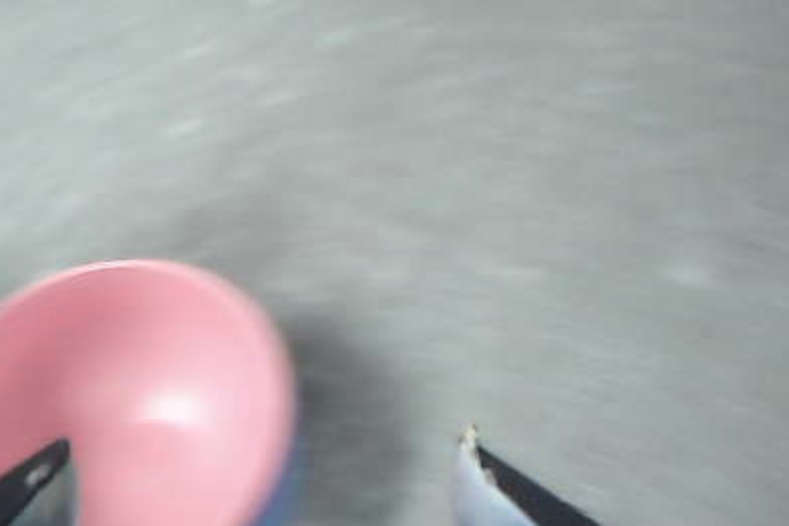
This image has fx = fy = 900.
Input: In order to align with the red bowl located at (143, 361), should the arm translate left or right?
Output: Left
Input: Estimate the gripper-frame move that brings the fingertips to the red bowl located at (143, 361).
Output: 5.7 cm left, 11.7 cm down and 27.5 cm forward
